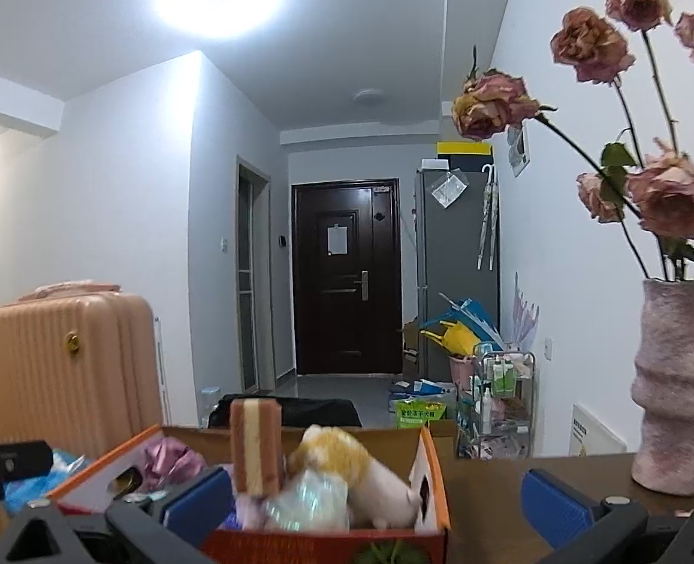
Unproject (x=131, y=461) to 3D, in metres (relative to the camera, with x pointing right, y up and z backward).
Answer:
(-0.239, -0.182, -0.416)

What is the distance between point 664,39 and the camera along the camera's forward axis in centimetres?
64.4

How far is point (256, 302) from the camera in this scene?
409.2cm

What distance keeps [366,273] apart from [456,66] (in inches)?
97.95

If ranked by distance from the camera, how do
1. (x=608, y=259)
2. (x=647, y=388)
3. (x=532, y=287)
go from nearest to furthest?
(x=647, y=388) < (x=608, y=259) < (x=532, y=287)

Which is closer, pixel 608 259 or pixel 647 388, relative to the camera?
pixel 647 388

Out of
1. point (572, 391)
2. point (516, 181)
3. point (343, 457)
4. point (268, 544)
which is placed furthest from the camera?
point (516, 181)

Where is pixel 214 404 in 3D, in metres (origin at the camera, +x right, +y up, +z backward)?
(-0.958, -0.844, -3.001)

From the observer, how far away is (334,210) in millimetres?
4881

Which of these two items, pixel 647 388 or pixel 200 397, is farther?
pixel 200 397

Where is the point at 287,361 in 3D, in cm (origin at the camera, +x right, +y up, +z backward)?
(-64.1, -84.1, -474.3)

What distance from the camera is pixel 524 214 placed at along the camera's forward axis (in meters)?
2.138

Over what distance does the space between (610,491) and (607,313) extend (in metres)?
0.848

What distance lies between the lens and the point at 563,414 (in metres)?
1.456

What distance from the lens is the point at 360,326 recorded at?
189.95 inches

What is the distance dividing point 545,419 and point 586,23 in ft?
5.632

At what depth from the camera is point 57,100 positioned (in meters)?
2.966

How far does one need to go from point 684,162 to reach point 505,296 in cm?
251.9

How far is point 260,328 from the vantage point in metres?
4.086

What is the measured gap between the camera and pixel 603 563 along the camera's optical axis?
5.6cm

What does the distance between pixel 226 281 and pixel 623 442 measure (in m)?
2.996

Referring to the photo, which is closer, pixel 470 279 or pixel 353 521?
pixel 353 521

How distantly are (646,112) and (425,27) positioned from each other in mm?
2287
